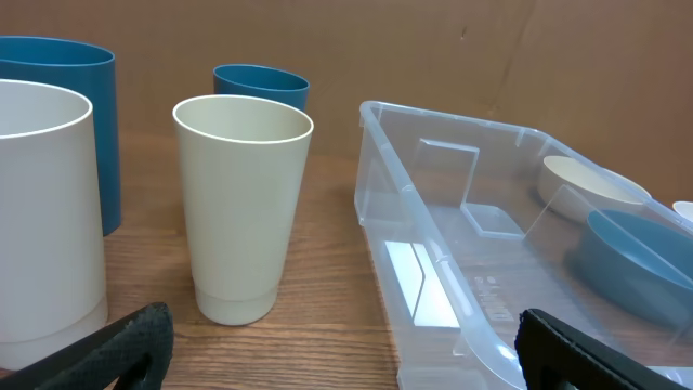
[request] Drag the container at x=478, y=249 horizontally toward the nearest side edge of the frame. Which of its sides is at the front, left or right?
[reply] Right.
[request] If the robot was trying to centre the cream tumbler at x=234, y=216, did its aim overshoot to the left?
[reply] No.
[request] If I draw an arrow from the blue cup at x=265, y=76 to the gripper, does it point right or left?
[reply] Right.
